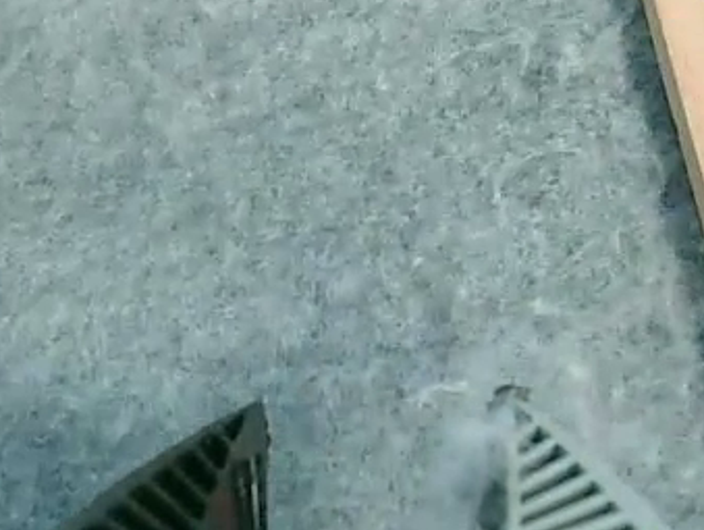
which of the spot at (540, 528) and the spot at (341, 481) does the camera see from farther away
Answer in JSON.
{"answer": "spot at (341, 481)"}
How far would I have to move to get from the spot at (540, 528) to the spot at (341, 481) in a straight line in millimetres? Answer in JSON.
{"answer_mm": 85}
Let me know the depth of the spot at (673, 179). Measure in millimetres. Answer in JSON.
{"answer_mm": 194}
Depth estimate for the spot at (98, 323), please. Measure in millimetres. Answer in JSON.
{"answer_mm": 199}
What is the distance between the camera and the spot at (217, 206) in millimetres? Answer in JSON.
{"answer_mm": 206}
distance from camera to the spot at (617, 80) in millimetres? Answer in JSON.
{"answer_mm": 204}
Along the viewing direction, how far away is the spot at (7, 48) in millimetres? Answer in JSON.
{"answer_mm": 231}
